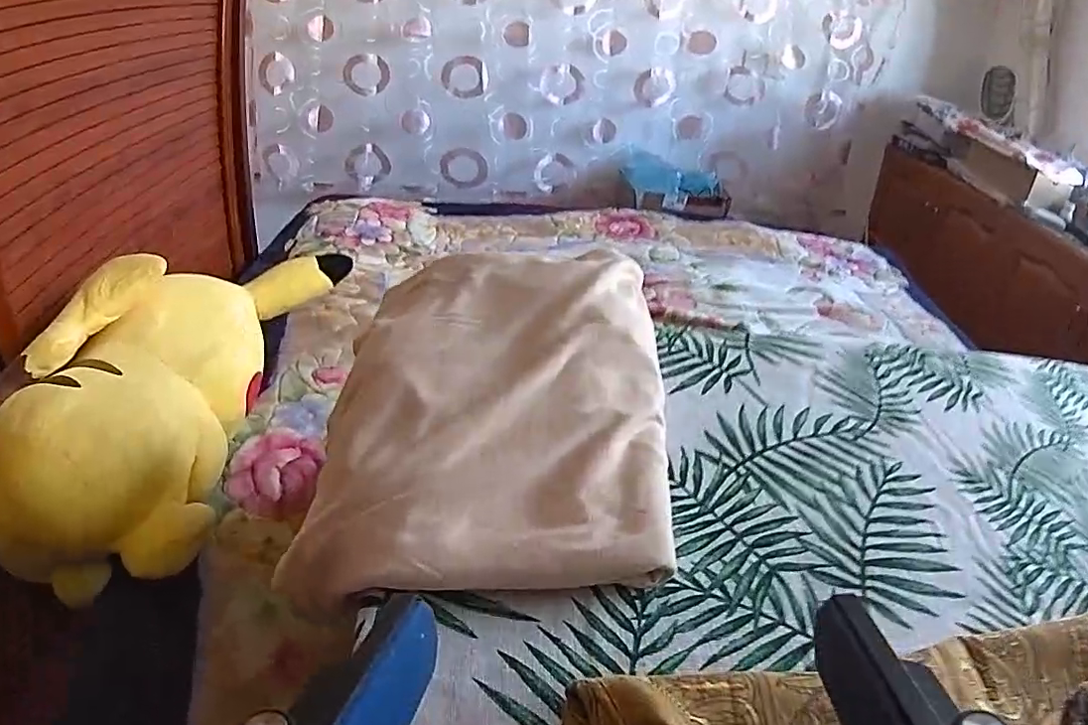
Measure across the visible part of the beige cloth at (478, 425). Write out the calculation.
True size ≈ 16.5 cm
Edge pixels: (326, 438), (663, 410)
Size in the image = √((663 - 326)² + (438 - 410)²) = 338 px
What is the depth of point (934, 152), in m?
1.799
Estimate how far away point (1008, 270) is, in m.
1.530
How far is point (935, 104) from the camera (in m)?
1.751
